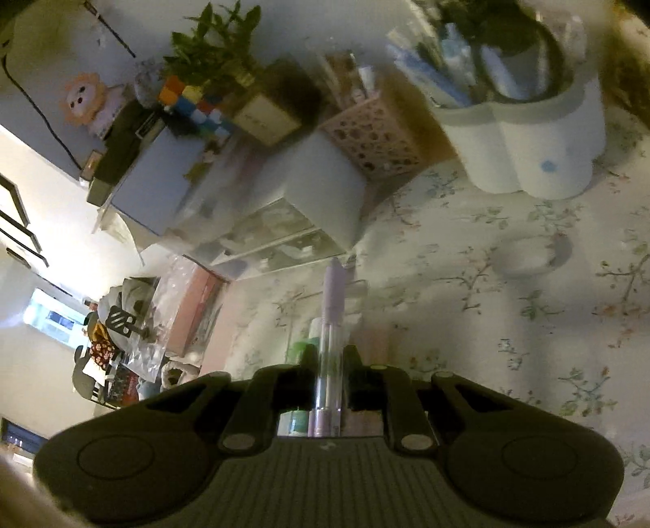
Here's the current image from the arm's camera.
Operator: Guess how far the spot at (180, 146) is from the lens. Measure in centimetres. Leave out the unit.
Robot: 29.2
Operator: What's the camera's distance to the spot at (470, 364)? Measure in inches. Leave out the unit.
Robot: 6.9
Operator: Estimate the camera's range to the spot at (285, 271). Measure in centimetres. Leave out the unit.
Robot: 35.9
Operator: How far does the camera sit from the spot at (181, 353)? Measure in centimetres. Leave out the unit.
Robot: 57.7
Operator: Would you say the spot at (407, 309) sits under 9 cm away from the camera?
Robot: no
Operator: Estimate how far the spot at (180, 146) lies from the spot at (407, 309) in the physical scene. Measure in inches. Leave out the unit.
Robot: 11.7
